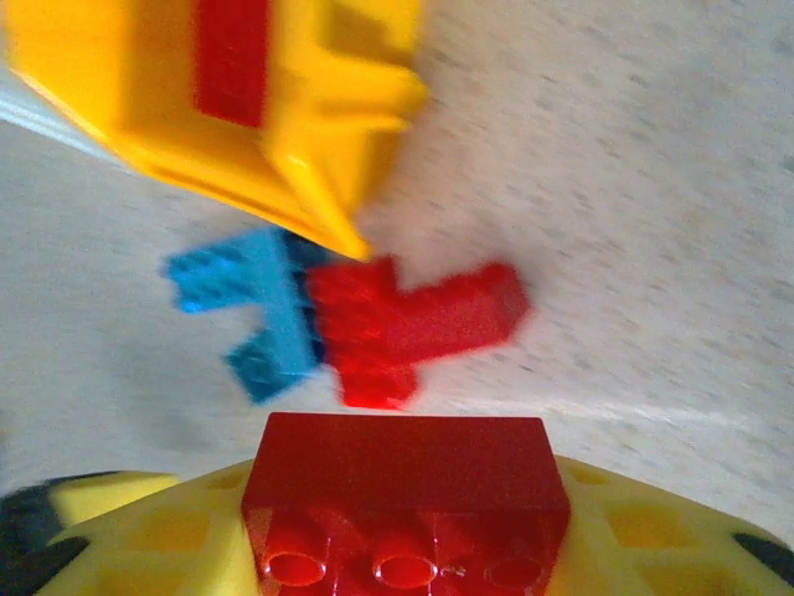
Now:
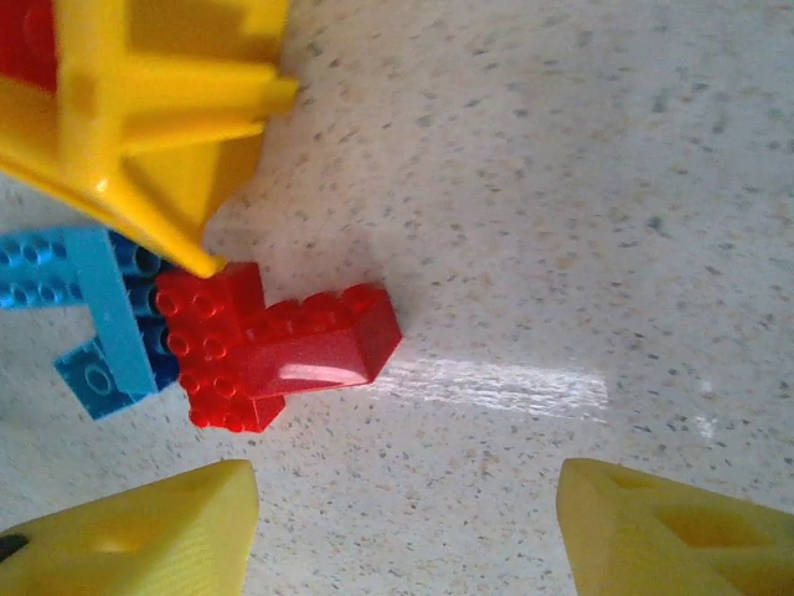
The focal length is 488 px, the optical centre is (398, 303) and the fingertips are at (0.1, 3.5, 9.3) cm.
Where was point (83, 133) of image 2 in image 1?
[288, 120]
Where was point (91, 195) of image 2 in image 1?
[290, 176]
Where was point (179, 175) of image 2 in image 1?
[344, 164]
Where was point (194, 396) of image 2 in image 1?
[344, 377]
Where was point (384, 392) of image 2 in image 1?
[516, 364]
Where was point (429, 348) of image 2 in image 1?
[561, 317]
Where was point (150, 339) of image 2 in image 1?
[306, 327]
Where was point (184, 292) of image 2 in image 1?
[336, 281]
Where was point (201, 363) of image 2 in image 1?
[350, 345]
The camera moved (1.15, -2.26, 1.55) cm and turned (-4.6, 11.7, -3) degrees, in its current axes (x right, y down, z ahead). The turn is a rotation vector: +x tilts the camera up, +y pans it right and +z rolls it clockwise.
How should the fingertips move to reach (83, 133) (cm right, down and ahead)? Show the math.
In image 1: (288, 120)
Lens distortion: small
With the camera's turn undone = (288, 120) rotated by (4.6, -11.7, 3) degrees = (183, 50)
Disparity in x = 183 - 83 = 100 px
Pixels from centre = 183 - 398 = -215 px
Depth = (focal length · move right - pixels from centre · move ahead) / disparity = (488 · 1.15 - (-215) · 1.55) / 100 = (561.2 - (-333.25)) / 100 = 894.45 / 100 = 8.9 cm
Right of the camera ≈ -5.9 cm
Down from the camera ≈ -3.2 cm
Offset = (right, down, depth) - fingertips = (-5.9, -3.2, 8.9) - (0.1, 3.5, 9.3) = (-6.0, -6.7, -0.4) cm
Would the fingertips close on that exact spot? no
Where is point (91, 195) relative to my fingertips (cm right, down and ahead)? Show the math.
In image 1: (290, 176)
Lens distortion: small
With the camera's turn undone = (290, 176) rotated by (4.6, -11.7, 3) degrees = (183, 114)
Disparity in x = 183 - 91 = 92 px
Pixels from centre = 183 - 398 = -215 px
Depth = (focal length · move right - pixels from centre · move ahead) / disparity = (488 · 1.15 - (-215) · 1.55) / 92 = (561.2 - (-333.25)) / 92 = 894.45 / 92 = 9.7 cm
Right of the camera = (x - centre x) · depth / focal length = (91 - 398) · 9.7 / 488 = -6.1 cm
Down from the camera = (y - centre y) · depth / focal length = (195 - 303) · 9.7 / 488 = -2.1 cm
Offset = (right, down, depth) - fingertips = (-6.1, -2.1, 9.7) - (0.1, 3.5, 9.3) = (-6.2, -5.6, 0.4) cm
Would the fingertips close on that exact spot? no
